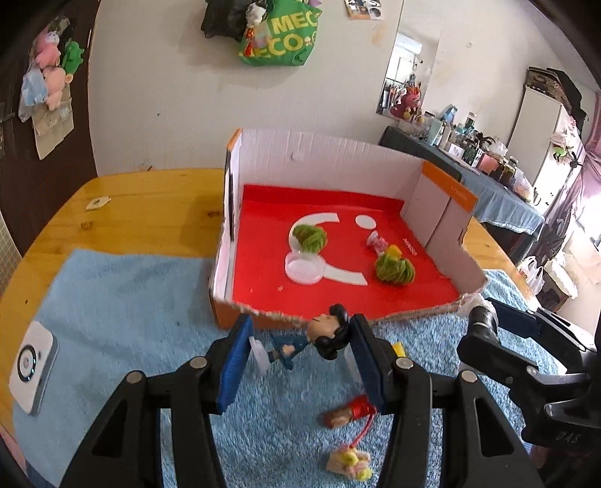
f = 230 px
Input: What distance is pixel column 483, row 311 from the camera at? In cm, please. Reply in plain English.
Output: Pixel column 483, row 311 appears at a camera distance of 11.9 cm.
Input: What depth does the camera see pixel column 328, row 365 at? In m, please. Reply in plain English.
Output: Pixel column 328, row 365 has a depth from the camera of 0.171 m.
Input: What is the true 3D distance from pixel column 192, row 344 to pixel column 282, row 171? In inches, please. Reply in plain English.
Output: The actual distance between pixel column 192, row 344 and pixel column 282, row 171 is close to 9.5 in.
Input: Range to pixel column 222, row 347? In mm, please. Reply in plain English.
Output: Pixel column 222, row 347 sits 88 mm from the camera.
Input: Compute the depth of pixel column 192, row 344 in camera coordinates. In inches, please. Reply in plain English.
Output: From the viewpoint of this photo, pixel column 192, row 344 is 6.4 in away.
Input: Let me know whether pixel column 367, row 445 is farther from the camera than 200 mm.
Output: No.
